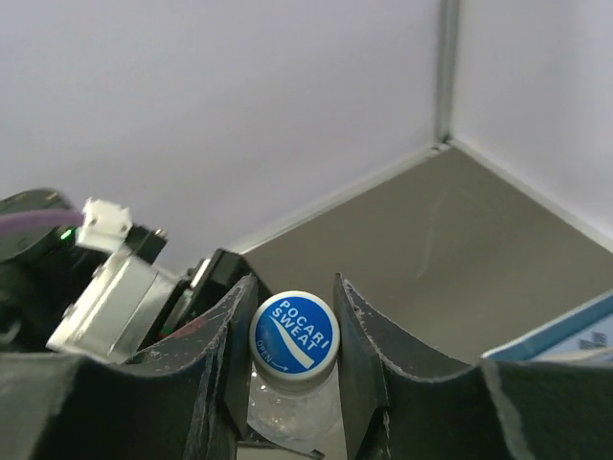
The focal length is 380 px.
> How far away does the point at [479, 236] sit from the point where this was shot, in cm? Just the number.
67
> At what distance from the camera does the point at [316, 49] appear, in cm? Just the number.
64
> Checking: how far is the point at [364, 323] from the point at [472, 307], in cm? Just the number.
55
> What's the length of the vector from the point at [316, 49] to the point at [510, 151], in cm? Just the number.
43
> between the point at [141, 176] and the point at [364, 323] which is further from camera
point at [141, 176]
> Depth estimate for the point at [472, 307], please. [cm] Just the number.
58
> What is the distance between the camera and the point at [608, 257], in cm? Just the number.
59
